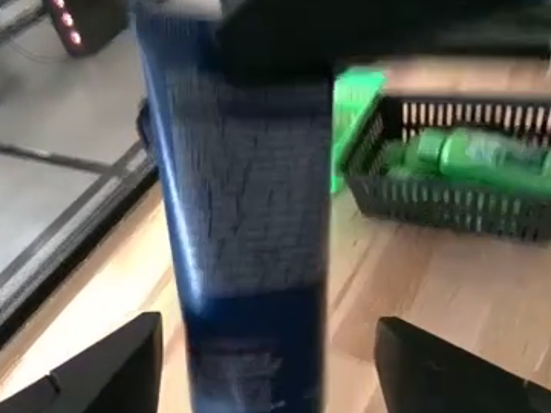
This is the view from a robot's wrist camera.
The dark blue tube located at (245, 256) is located 2.6cm from the end effector's fingertips.
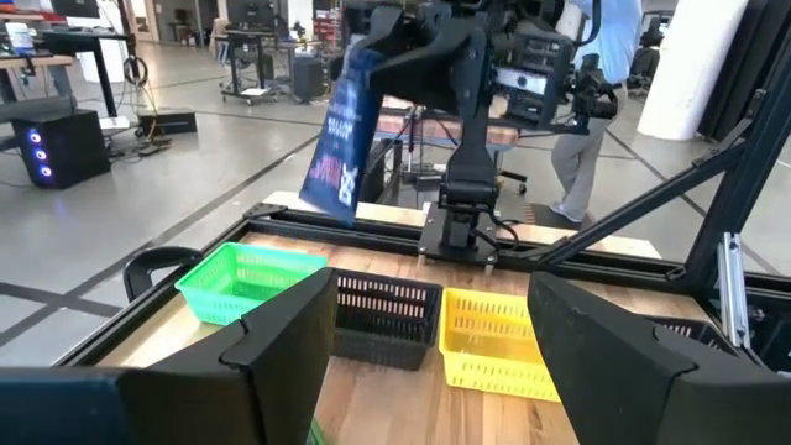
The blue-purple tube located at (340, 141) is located 15.8cm from the end effector's fingertips.
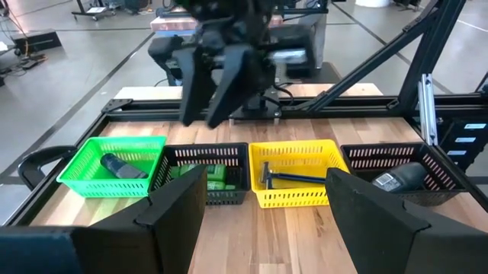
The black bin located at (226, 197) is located 29.3cm from the end effector's fingertips.
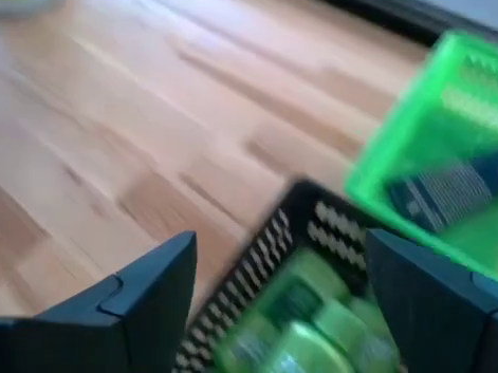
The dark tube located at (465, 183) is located 16.5cm from the end effector's fingertips.
